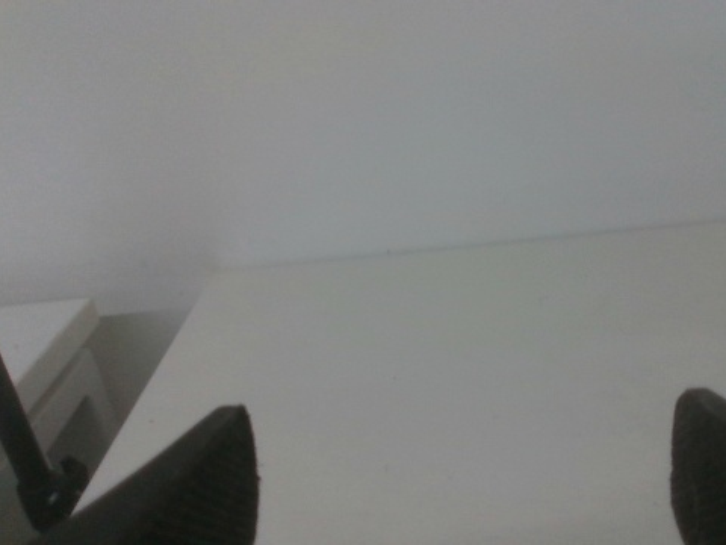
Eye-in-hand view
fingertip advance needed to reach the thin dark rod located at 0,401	10.7 inches
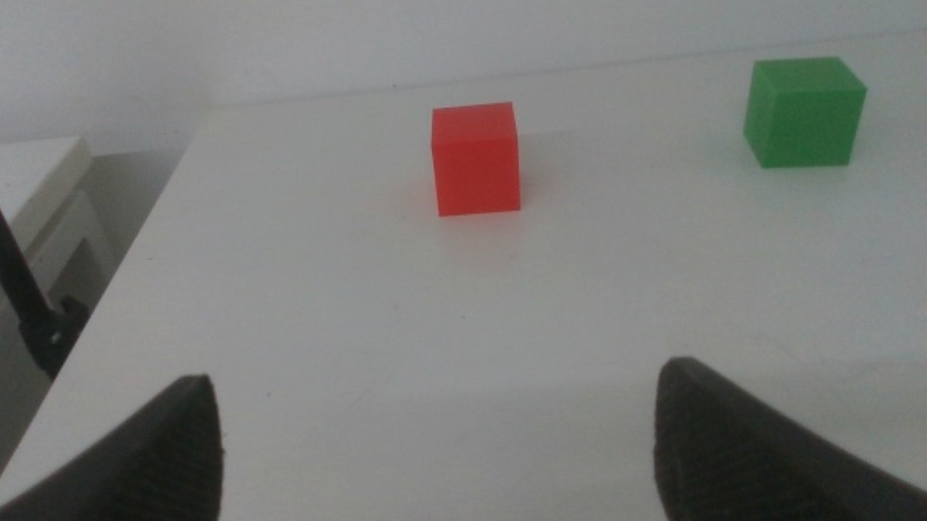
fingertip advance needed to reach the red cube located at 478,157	12.4 inches
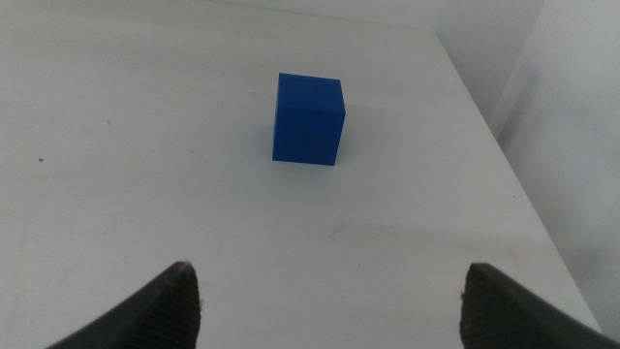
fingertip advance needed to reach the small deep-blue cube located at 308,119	8.9 inches
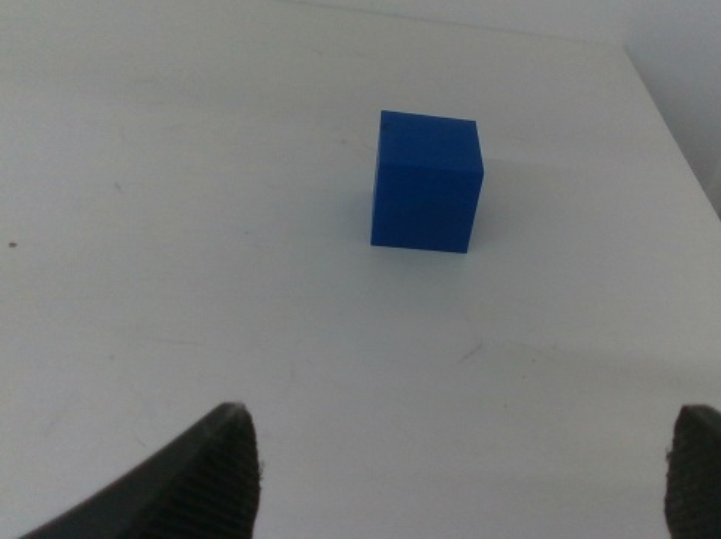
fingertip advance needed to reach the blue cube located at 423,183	8.9 inches
